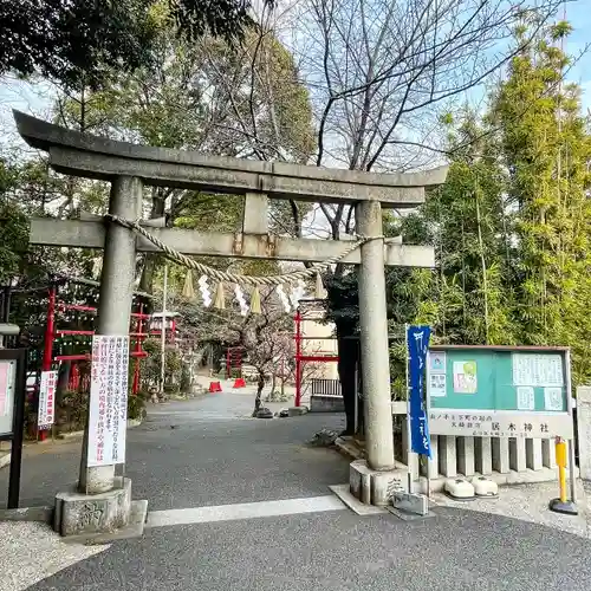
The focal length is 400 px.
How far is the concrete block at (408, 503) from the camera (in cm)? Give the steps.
Edges: (391, 500), (428, 505)
Real size ≈ 39.2 cm
Size in the image = √((428 − 391)² + (505 − 500)²) = 37 px
Depth = focal length × real size / size in the image = 400 × 39.2 / 37 = 423.8 cm
